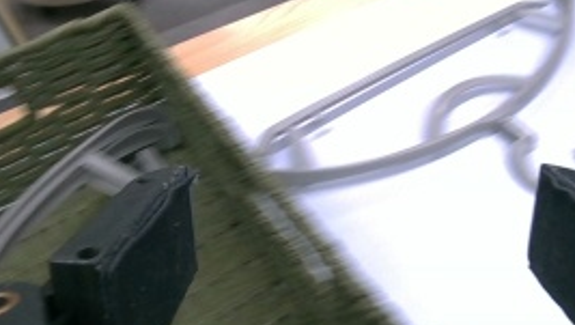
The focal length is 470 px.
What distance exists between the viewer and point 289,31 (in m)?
0.520

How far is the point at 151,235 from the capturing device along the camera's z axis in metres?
0.078

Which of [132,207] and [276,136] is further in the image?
[276,136]

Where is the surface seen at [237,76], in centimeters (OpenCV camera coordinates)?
(-4.6, -8.1, 44.2)

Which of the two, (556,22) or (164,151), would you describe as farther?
(556,22)

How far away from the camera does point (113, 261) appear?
0.066m

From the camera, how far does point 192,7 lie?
1.715 m

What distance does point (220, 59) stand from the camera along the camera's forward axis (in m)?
0.496

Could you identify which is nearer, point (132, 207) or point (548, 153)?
point (132, 207)

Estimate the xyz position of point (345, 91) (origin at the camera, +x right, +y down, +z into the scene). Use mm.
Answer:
(49, -60, 393)

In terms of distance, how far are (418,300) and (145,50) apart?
0.752 ft

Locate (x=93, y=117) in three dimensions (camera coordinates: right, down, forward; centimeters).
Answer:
(-13.8, -3.2, 34.2)

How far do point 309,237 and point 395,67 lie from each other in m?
0.274

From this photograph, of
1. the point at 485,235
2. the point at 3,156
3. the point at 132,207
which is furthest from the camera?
the point at 3,156

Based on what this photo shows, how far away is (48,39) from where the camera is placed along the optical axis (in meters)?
0.295

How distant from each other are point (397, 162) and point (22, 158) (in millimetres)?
265

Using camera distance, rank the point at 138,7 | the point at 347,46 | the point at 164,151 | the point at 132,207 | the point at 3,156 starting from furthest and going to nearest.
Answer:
1. the point at 138,7
2. the point at 347,46
3. the point at 164,151
4. the point at 3,156
5. the point at 132,207

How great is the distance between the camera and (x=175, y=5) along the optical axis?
68.52 inches

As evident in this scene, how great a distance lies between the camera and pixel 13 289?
0.219 feet

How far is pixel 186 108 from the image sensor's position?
27.2cm

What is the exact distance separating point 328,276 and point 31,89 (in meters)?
0.240

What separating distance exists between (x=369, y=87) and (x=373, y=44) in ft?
0.237
